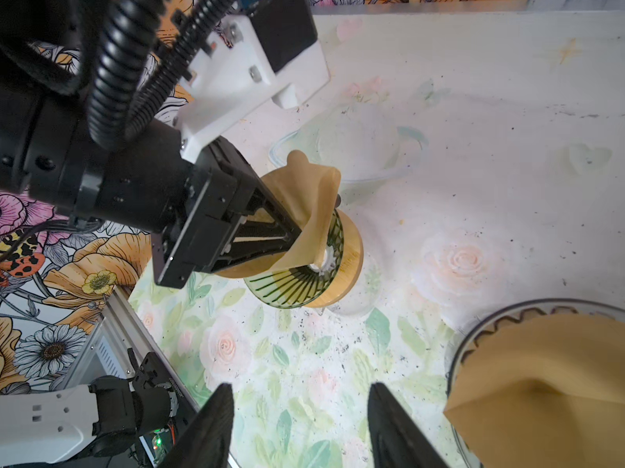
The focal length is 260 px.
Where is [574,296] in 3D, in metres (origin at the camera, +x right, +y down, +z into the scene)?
(0.260, 0.058, 0.270)

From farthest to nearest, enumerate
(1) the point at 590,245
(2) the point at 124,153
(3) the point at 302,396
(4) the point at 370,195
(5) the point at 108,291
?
(5) the point at 108,291 > (4) the point at 370,195 > (3) the point at 302,396 > (1) the point at 590,245 > (2) the point at 124,153

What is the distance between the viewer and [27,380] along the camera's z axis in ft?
1.722

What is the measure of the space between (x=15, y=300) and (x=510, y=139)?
0.845 m

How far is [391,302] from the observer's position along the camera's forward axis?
0.338 m

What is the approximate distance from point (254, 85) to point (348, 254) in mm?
158

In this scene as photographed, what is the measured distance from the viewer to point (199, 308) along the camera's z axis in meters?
0.471

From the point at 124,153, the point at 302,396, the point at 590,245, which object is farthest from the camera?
the point at 302,396

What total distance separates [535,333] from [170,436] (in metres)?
0.497

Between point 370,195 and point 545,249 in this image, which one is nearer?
point 545,249

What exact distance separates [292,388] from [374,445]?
311 mm

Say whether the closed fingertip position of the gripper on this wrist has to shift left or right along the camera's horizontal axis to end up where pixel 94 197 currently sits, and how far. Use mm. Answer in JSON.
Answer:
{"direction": "left", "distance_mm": 92}

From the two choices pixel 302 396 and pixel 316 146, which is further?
pixel 316 146

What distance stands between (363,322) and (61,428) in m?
0.355

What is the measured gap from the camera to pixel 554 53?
35.1 centimetres

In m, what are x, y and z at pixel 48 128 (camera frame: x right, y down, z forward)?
(-0.103, -0.039, 0.100)

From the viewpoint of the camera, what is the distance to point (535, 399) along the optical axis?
0.171m

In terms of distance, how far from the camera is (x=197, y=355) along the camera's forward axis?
0.441 meters

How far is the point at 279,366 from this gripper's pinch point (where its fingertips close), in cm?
31.3

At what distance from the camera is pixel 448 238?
334 millimetres

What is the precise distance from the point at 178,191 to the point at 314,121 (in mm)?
397

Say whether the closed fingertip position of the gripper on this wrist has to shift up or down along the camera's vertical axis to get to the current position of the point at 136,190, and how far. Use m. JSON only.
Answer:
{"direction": "up", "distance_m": 0.074}

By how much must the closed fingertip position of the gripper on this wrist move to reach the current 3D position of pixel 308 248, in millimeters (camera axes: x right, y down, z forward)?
(2, -45, 89)

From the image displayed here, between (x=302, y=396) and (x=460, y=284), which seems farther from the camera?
(x=302, y=396)

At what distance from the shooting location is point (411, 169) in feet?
1.250

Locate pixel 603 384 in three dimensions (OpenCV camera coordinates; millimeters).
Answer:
(152, 74, 140)

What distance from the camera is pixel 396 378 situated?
1.018 ft
